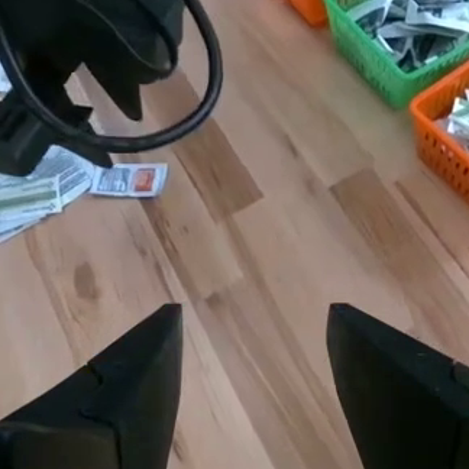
Which direction of camera yaw, right or left, would take the green-and-white strip packet at (29, 199) farther from the middle of the image? right
If I slice the image with a vertical cut through the gripper, which piece, left or right, would not contain the green-and-white strip packet at (29, 199)? right
